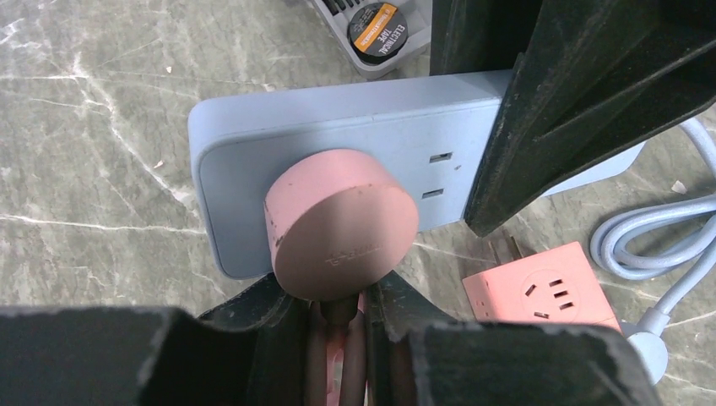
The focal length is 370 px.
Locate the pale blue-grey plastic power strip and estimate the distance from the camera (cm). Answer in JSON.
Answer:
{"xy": [338, 139], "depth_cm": 8.6}

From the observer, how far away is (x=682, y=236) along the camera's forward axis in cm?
25.5

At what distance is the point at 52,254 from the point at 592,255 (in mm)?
399

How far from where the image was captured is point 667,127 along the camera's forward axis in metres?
0.108

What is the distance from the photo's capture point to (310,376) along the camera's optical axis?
10.7 cm

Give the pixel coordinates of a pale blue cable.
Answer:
(650,237)

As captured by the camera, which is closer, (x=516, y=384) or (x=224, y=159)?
(x=516, y=384)

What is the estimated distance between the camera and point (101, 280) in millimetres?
270

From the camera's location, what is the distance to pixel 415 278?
26.0 centimetres

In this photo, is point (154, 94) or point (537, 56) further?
point (154, 94)

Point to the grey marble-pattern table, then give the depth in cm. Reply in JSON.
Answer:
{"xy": [84, 127], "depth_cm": 28.6}

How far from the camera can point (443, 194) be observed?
114mm

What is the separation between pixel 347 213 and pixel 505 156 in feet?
0.178

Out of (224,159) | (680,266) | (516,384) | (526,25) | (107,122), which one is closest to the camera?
(516,384)

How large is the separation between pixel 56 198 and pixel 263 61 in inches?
7.57

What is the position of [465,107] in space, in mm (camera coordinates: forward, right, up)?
(97, 29, 26)

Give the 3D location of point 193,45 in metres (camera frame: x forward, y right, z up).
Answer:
(0.290, -0.131, 0.128)

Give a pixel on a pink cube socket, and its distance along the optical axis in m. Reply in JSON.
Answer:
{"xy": [540, 288], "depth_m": 0.197}

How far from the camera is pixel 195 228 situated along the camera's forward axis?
27.1 cm

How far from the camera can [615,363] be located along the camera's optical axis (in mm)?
31
